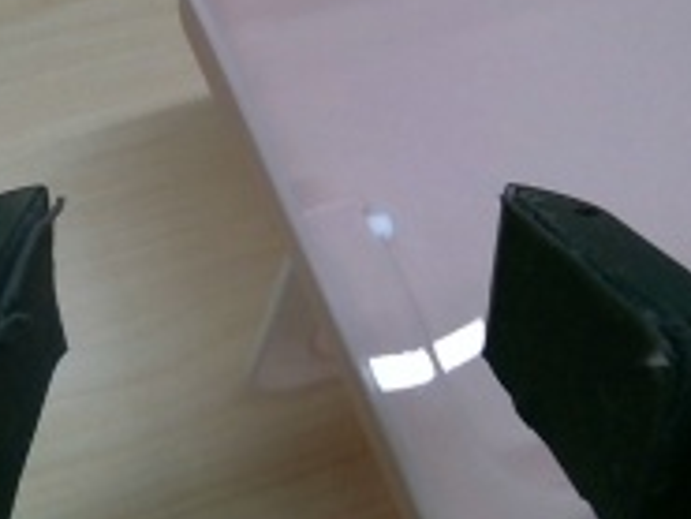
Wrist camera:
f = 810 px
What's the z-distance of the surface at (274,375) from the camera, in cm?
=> 24.9 cm
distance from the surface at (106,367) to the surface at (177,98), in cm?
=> 8.8 cm
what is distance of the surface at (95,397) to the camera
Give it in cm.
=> 22.7 cm
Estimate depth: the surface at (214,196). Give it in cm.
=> 25.3 cm
